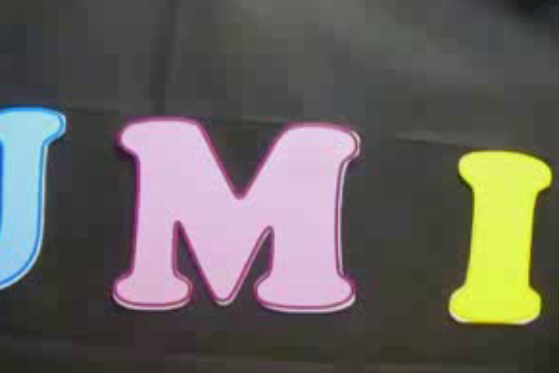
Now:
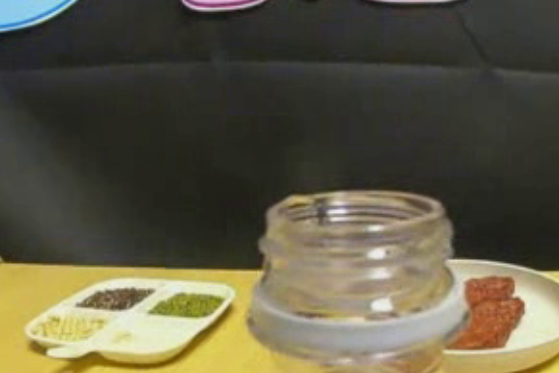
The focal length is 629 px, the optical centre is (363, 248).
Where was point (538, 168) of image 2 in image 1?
out of view
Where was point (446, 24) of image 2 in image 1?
[330, 327]
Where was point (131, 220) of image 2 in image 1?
out of view
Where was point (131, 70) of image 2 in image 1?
[68, 347]
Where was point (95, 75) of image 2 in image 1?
[35, 347]
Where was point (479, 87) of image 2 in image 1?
out of view
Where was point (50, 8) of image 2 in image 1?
out of view
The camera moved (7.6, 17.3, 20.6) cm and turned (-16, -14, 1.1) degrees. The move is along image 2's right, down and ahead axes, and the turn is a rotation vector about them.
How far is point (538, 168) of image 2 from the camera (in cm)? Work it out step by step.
Match in image 1: out of view, so can't triangulate
Estimated depth ≈ 72.1 cm
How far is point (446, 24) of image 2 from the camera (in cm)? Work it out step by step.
Match in image 1: (330, 327)
Lens distortion: too large to triangulate
Estimated depth ≈ 68.0 cm
